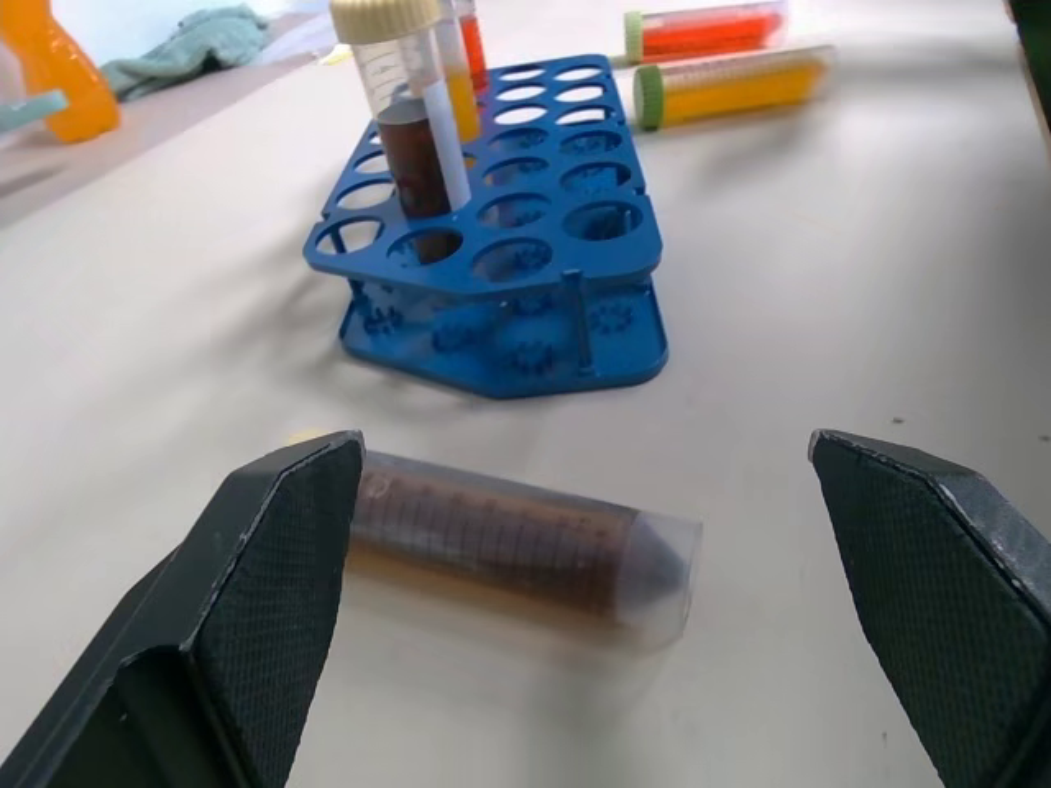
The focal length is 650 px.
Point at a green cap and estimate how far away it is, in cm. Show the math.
Location: (647, 74)
Edge pixels: (648, 66), (648, 130)
Apparent size = 130 - 66 = 64 px
Actual size ≈ 3.5 cm
Distance = focal length * actual size / apparent size = 650 * 3.5 / 64 = 35.5 cm
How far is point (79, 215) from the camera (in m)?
0.44
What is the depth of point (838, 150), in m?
0.33
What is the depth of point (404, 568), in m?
0.18
